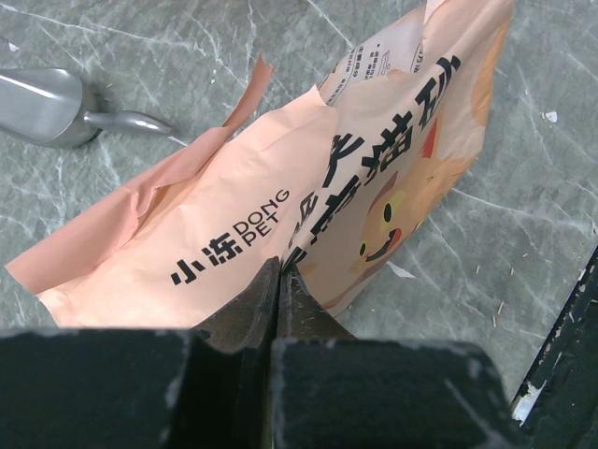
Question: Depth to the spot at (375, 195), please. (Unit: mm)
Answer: The depth is 166 millimetres.

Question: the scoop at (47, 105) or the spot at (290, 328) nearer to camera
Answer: The spot at (290, 328) is the nearer one.

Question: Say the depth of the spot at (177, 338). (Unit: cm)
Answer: The spot at (177, 338) sits about 3.5 centimetres away.

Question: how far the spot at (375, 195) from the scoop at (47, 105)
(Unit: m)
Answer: Approximately 0.394 metres.

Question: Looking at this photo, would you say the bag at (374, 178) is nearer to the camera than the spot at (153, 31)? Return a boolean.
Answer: True

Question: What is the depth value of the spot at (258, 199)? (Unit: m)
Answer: It's roughly 0.177 metres from the lens.

